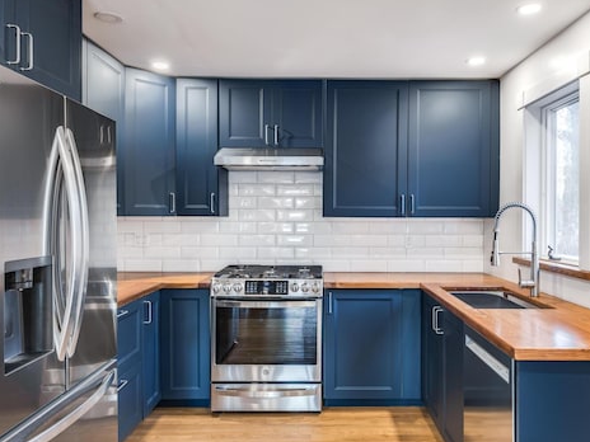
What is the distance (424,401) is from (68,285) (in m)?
2.42

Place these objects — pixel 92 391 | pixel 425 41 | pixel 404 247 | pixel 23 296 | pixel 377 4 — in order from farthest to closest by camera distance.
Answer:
pixel 404 247
pixel 425 41
pixel 377 4
pixel 92 391
pixel 23 296

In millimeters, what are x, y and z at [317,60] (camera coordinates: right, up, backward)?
(147, 1033, -2990)

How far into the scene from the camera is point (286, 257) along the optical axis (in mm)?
3717

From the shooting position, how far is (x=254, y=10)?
7.47ft

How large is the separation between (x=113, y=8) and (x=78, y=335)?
5.13 ft

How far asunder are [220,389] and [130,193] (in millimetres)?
1462

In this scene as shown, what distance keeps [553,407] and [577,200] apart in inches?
53.7

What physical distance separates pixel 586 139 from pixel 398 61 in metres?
1.28

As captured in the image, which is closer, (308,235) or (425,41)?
(425,41)

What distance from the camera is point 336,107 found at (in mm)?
3398

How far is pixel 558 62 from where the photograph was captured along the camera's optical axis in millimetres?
2413

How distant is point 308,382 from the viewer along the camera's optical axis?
312 centimetres

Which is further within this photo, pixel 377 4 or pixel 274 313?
pixel 274 313

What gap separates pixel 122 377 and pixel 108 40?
192 centimetres

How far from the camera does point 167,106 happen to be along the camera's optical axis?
11.3 ft

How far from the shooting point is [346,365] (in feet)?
10.4

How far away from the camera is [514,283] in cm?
294

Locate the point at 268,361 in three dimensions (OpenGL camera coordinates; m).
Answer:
(-0.17, -0.94, -3.14)

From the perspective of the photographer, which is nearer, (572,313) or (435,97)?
(572,313)

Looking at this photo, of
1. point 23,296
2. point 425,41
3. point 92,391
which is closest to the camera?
point 23,296

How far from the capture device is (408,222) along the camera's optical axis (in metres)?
3.65

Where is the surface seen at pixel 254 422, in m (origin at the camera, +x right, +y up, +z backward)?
(-0.25, -1.30, -3.04)
